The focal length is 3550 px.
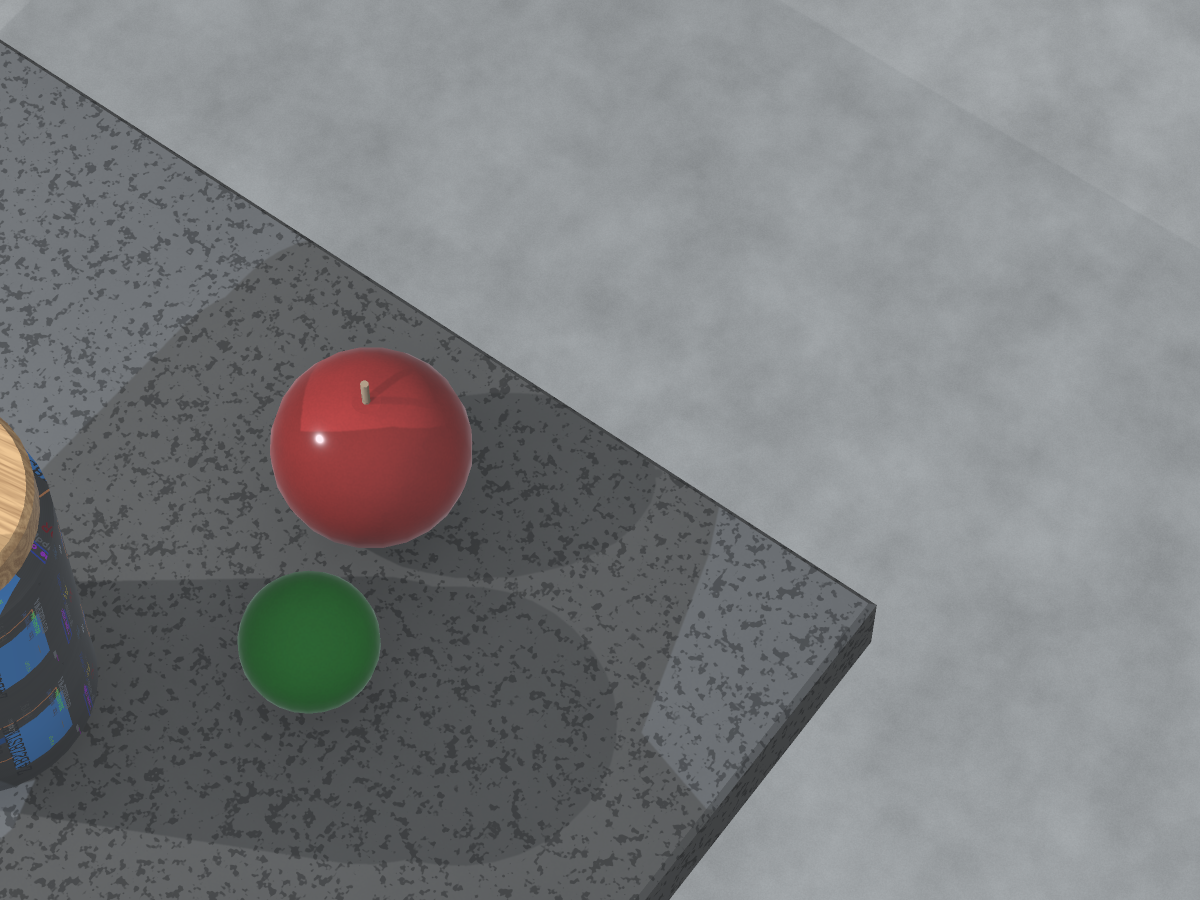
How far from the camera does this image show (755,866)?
72.00 inches

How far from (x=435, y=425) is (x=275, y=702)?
9.6cm

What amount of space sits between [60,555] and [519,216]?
1040 mm

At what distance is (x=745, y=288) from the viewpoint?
1999 millimetres

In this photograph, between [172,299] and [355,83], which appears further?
[355,83]

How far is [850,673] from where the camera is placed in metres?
1.882

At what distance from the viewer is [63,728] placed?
1.052m

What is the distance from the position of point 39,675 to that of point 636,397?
3.182 feet

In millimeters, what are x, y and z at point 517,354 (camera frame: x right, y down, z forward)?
(-46, -53, 1978)

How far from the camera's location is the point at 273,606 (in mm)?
1049

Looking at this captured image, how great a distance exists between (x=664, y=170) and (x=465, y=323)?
0.499 ft

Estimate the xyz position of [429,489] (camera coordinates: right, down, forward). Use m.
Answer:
(-0.051, 0.012, 1.068)

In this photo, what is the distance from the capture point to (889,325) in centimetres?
198.7

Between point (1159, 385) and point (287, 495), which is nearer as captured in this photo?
point (287, 495)

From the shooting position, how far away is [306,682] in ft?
3.433

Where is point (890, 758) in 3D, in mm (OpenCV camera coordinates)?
(152, 161, 1858)

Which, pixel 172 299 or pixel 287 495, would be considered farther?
pixel 172 299

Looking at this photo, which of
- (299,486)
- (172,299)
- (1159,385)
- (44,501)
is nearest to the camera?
(44,501)

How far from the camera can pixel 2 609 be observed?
0.974 metres

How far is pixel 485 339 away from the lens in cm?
198.3

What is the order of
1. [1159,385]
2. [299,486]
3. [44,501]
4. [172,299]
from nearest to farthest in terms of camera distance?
[44,501] < [299,486] < [172,299] < [1159,385]

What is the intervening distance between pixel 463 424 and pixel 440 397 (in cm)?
1.2

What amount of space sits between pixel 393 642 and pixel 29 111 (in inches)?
9.22
